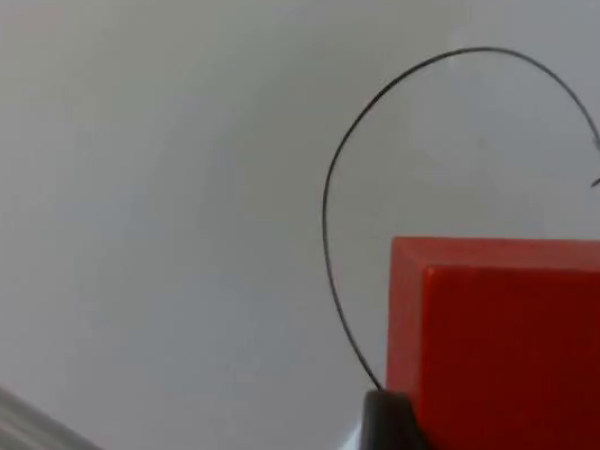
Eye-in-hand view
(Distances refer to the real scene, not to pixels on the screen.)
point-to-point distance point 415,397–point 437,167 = 110 mm
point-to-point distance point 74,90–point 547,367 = 162 mm
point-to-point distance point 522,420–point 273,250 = 114 mm
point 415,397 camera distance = 105 mm
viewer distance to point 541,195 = 203 mm
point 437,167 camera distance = 204 mm
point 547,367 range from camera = 99 mm
